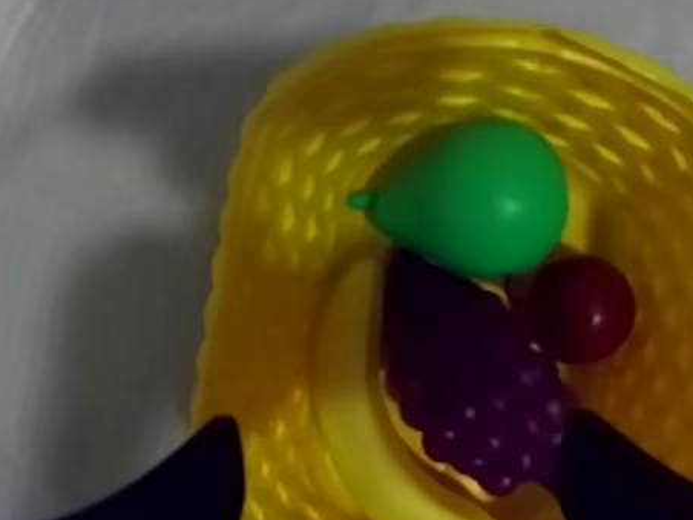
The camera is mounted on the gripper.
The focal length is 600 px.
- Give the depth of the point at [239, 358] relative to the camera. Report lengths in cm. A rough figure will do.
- Maybe 21cm.
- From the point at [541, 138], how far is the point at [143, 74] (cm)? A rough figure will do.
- Looks like 23cm.
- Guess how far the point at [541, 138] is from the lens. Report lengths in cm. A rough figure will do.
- Estimated at 24cm.
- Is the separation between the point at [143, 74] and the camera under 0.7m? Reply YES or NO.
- YES
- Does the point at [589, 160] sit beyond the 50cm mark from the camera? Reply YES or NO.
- NO
